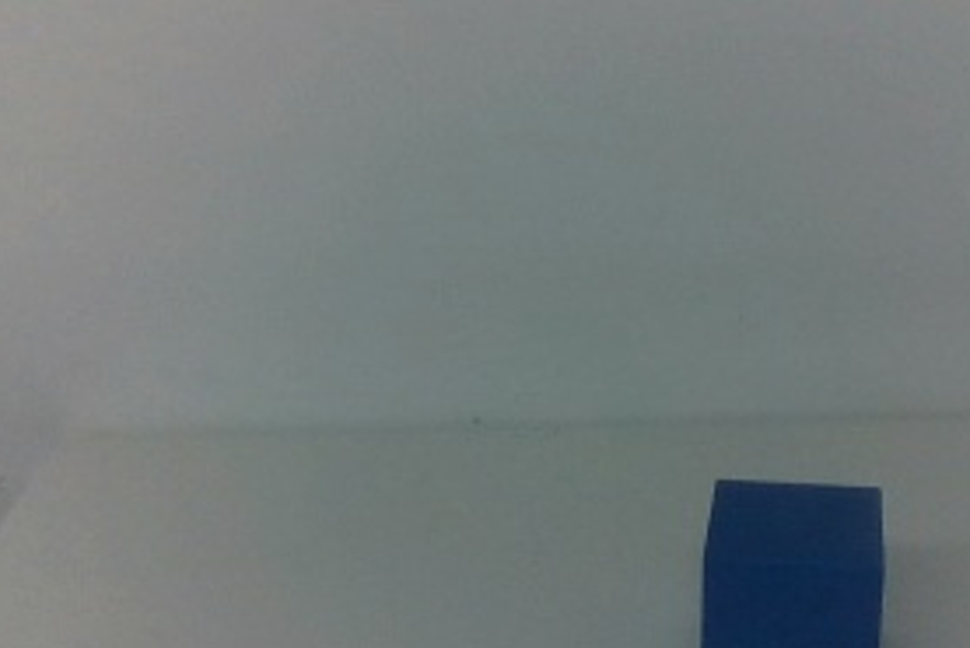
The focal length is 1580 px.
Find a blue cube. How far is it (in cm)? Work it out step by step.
Location: (796, 537)
Endpoints: (706, 595), (881, 604)
Size in pixels = √((881 - 706)² + (604 - 595)²) = 175 px
Physical size ≈ 4.9 cm
Distance from the camera = focal length · physical size / size in pixels = 1580 · 4.9 / 175 = 44.2 cm
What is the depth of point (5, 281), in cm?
62.5
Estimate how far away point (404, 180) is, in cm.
60.4
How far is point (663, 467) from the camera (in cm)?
61.0
